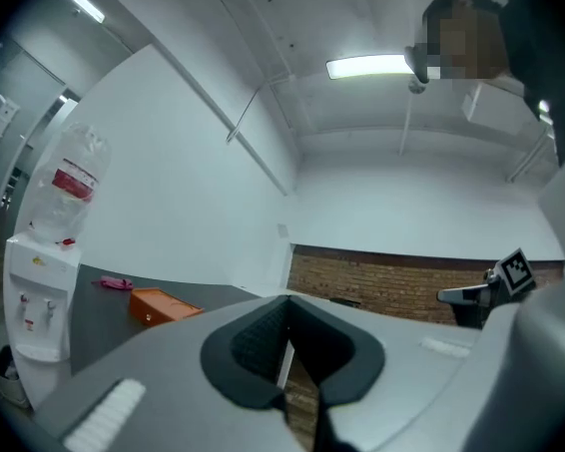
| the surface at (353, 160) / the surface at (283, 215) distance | 133.8 cm. |
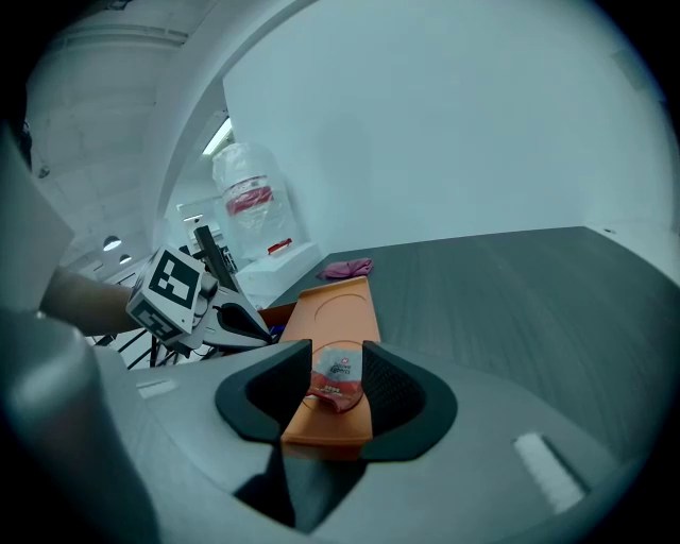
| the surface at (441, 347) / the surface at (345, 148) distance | 65.6 cm. |
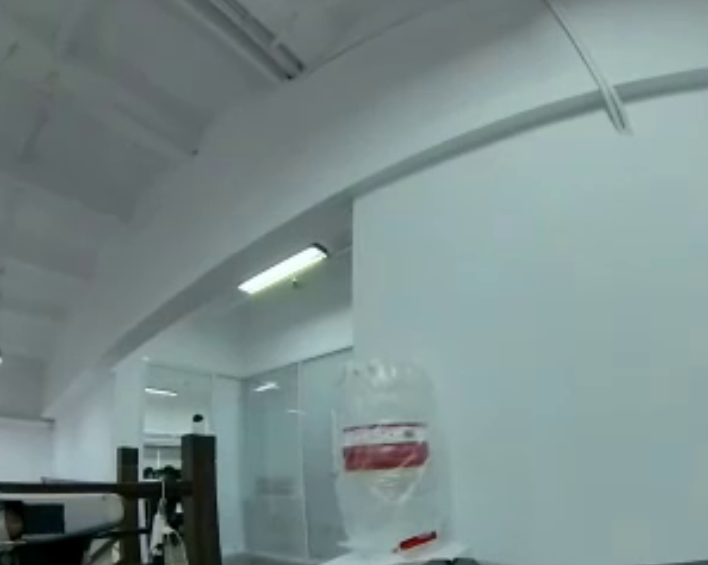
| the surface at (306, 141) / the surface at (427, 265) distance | 105.0 cm. |
